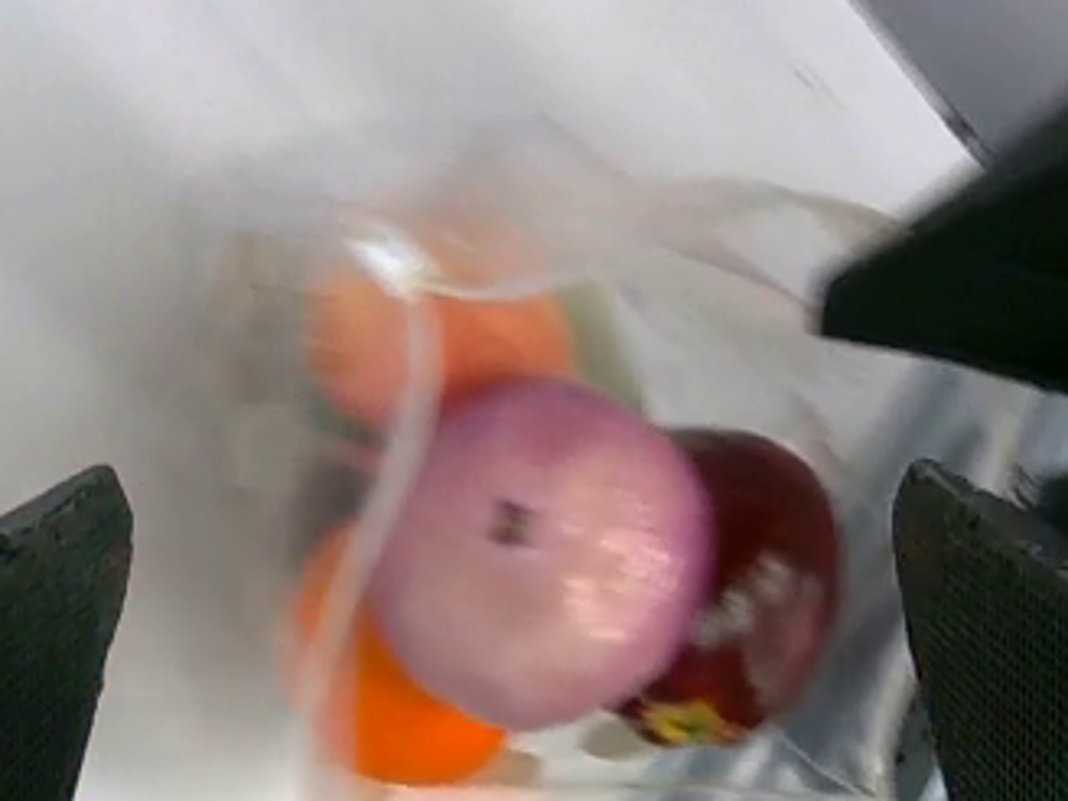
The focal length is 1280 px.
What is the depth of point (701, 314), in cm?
57.4
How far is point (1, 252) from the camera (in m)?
0.414
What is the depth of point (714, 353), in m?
0.572
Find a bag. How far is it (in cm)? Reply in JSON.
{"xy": [529, 415], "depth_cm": 28.5}
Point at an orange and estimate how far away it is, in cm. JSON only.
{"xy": [392, 730], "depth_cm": 32.0}
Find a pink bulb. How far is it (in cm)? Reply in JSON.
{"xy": [545, 574], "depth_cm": 27.0}
